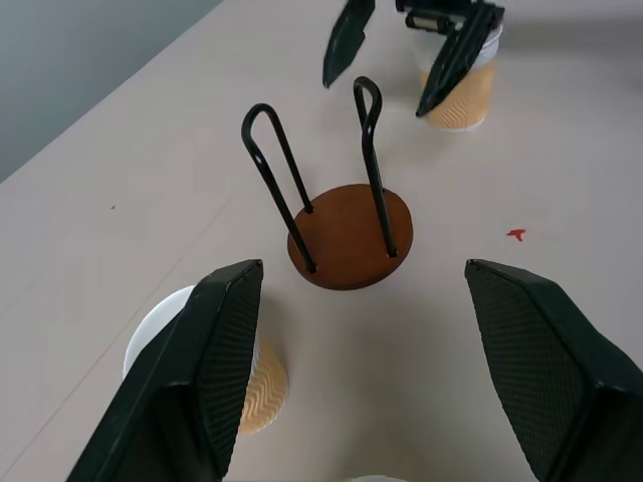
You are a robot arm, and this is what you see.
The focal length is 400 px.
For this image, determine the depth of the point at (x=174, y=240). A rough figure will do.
39 cm
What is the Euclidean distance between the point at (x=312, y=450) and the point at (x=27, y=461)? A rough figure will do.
23 cm
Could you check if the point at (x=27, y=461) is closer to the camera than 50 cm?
yes
